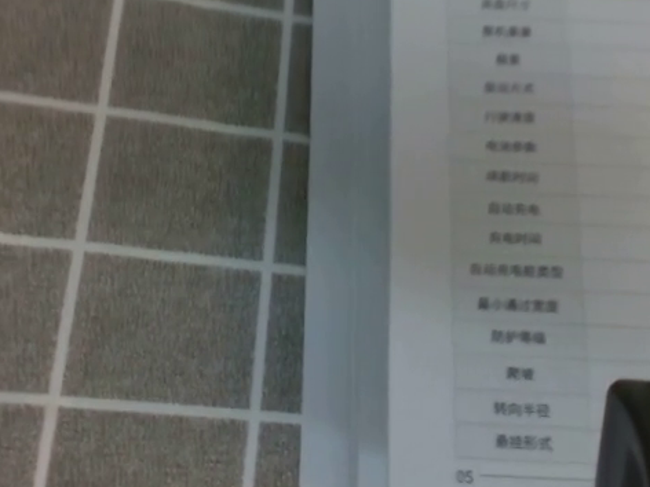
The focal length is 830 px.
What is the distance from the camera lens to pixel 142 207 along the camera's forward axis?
23.6 centimetres

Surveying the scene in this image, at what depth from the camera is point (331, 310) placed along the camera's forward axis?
229mm

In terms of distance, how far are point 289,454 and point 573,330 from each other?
8.1cm

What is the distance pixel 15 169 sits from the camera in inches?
9.15

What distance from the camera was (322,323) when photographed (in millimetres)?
229

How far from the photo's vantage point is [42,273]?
8.84 inches

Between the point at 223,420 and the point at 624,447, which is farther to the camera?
the point at 223,420

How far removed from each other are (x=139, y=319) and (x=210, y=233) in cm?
3.1

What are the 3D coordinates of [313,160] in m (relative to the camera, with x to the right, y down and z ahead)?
(-0.003, -0.024, 0.239)

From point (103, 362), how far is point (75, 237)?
0.036 metres

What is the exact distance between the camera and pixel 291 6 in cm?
26.7

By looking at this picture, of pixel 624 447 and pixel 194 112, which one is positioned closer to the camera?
pixel 624 447

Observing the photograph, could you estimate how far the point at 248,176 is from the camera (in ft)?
0.803

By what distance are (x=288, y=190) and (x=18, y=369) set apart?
0.088 m

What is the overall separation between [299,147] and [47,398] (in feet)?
0.326

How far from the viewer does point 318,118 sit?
24.2 cm

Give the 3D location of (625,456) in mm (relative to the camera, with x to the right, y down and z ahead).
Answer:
(36, 25, 99)

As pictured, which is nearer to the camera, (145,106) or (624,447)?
(624,447)

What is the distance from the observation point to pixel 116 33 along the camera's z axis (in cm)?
25.2

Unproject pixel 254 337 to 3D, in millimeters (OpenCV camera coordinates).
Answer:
(-20, 26, 230)

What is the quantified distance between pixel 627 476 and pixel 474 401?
93mm
